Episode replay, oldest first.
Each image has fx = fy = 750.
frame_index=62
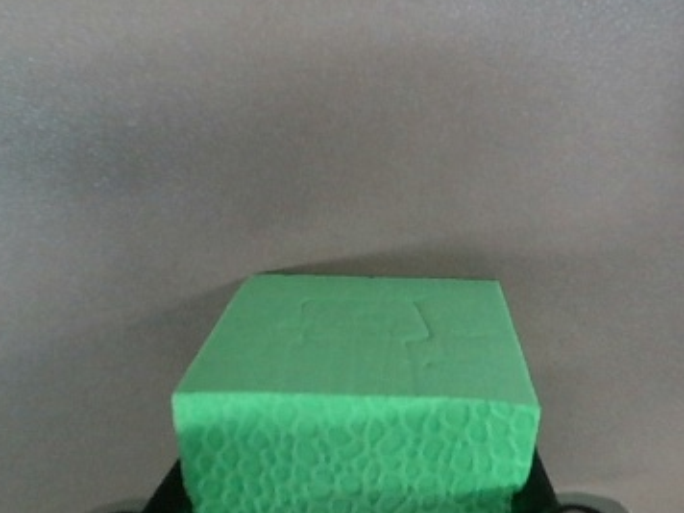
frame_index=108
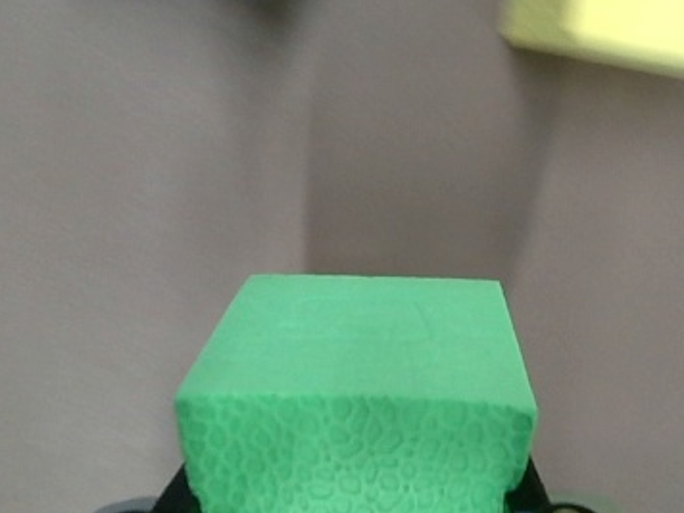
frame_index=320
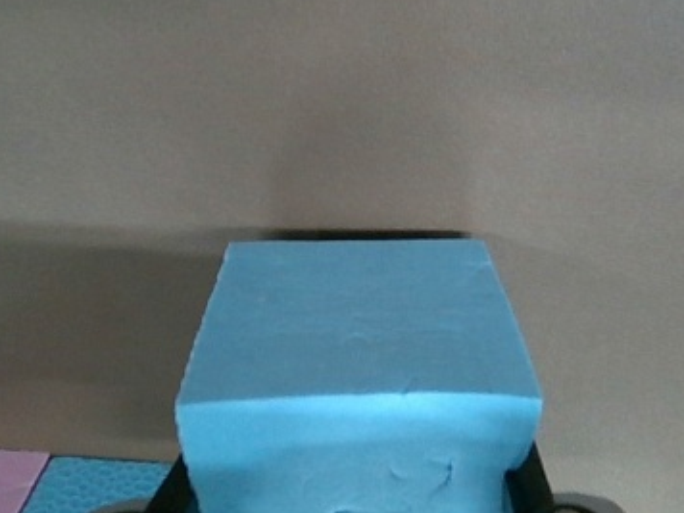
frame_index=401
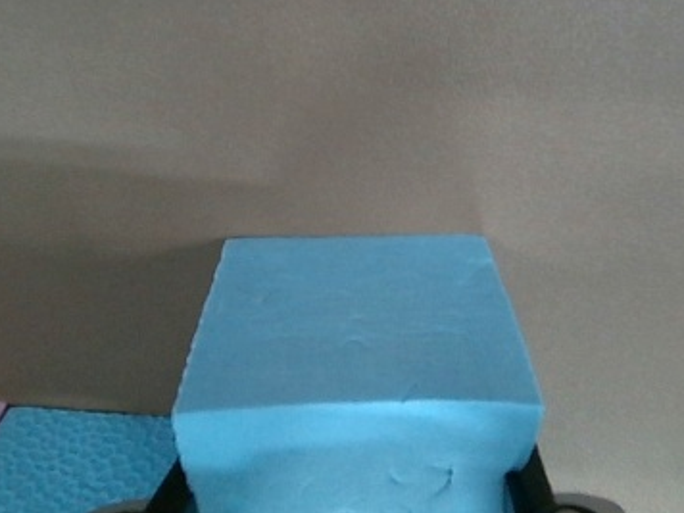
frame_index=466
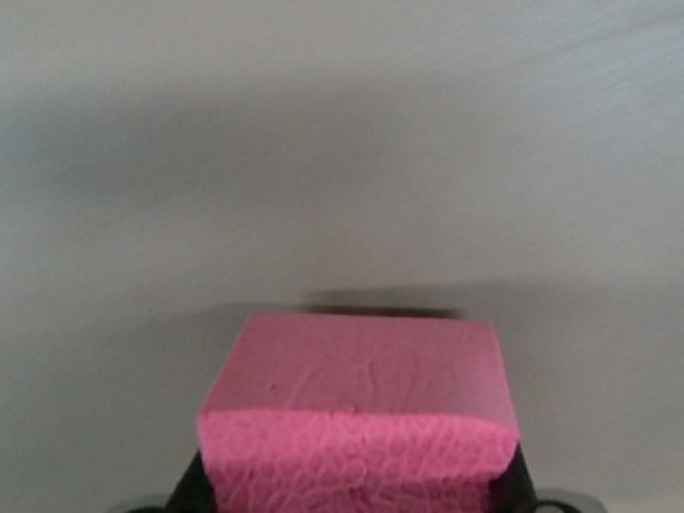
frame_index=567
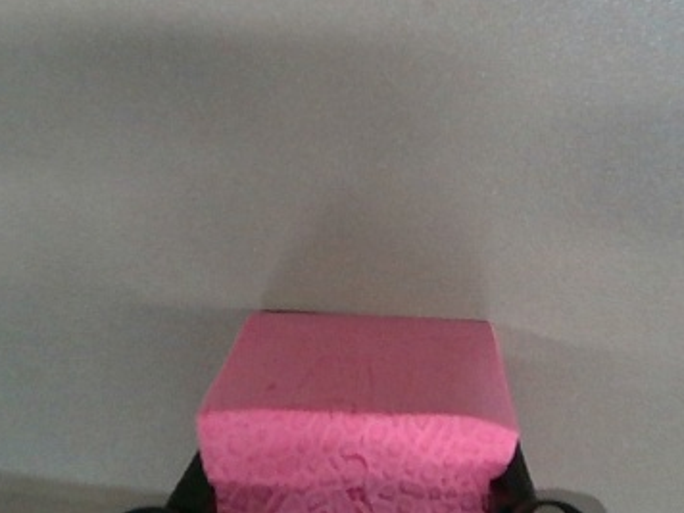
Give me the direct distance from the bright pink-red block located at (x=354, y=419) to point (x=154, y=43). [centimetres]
about 9.8 cm

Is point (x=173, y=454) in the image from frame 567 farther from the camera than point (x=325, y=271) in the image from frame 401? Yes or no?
yes

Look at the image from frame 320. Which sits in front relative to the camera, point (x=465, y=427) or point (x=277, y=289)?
point (x=465, y=427)

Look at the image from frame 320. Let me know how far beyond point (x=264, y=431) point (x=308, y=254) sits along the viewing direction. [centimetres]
about 4.3 cm

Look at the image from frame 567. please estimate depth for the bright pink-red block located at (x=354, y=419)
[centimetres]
about 13.3 cm

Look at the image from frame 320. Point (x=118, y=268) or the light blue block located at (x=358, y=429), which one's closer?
the light blue block located at (x=358, y=429)

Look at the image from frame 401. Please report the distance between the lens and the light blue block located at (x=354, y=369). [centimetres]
about 13.3 cm

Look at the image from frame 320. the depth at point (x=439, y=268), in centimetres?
about 16.4 cm

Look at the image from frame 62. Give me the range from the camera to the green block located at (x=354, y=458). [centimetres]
about 12.8 cm

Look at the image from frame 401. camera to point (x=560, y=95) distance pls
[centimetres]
about 15.3 cm

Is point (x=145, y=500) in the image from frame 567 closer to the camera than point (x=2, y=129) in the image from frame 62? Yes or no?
no

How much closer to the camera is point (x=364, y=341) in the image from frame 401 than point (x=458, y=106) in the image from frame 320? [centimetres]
2.7 cm

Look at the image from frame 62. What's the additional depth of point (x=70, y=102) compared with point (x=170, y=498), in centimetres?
about 4.2 cm

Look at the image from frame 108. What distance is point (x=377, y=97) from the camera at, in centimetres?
about 21.5 cm

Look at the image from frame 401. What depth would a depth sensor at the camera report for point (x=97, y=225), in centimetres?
about 17.6 cm

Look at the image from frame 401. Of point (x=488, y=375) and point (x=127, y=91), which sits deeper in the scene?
point (x=127, y=91)

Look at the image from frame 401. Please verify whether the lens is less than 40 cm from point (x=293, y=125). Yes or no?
yes

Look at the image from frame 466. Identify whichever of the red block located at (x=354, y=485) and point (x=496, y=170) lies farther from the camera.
point (x=496, y=170)

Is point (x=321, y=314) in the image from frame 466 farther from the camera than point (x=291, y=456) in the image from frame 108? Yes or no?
yes

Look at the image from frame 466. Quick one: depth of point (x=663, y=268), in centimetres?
about 19.5 cm

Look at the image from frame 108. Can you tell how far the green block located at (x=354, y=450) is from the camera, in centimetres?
about 12.4 cm

